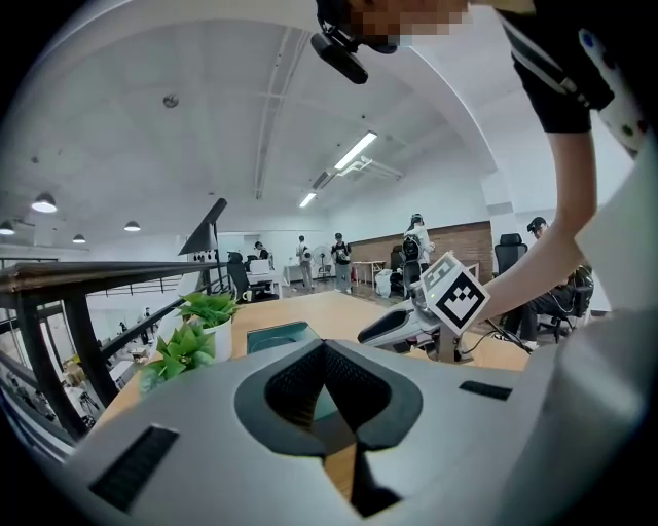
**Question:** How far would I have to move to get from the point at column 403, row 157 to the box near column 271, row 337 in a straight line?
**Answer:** 4.3 m

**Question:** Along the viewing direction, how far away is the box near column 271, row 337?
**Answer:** 0.3 m

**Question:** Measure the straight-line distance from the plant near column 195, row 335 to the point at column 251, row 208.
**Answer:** 6.0 m

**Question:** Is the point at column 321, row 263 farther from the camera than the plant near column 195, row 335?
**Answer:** yep

